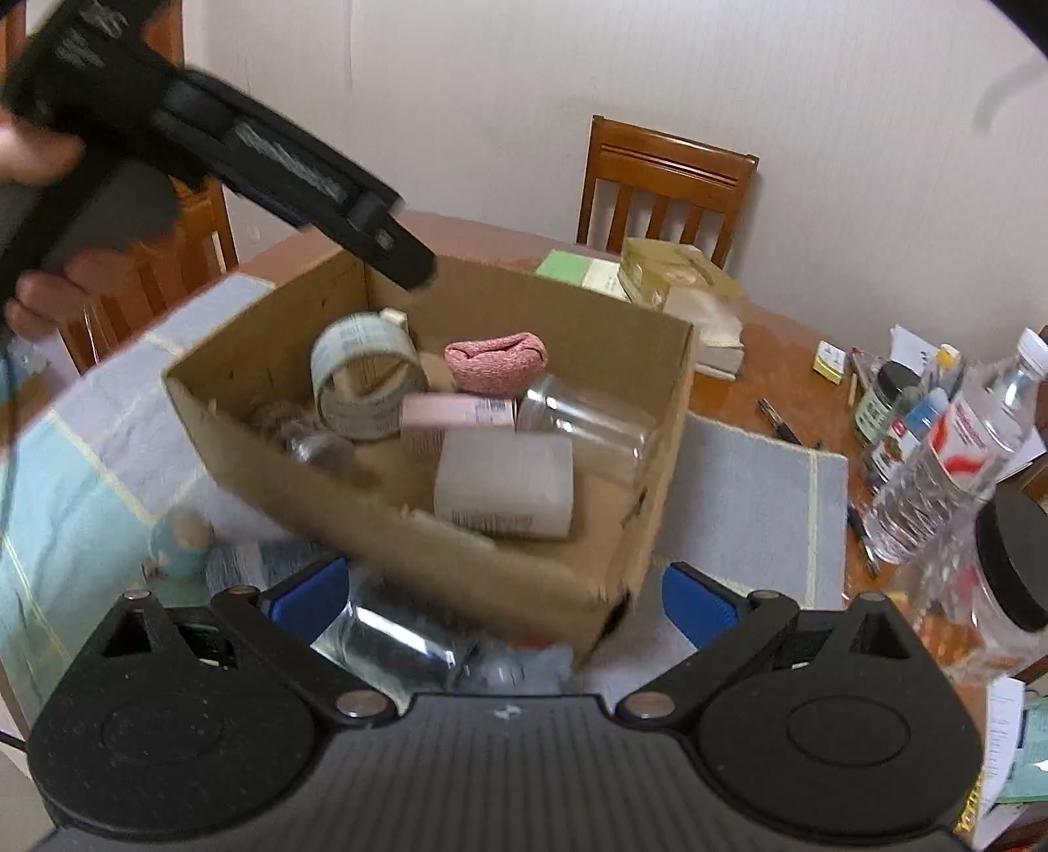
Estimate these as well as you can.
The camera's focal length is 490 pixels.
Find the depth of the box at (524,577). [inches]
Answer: Approximately 7.3 in.
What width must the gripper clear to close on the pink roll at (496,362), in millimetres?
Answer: That'd be about 44 mm.
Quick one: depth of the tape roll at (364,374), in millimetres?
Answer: It's about 353 mm away.
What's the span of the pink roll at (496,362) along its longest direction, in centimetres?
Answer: around 6.8 cm
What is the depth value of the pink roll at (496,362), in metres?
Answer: 0.327 m, roughly.
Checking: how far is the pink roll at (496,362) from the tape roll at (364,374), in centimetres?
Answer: Estimated: 10.4 cm.
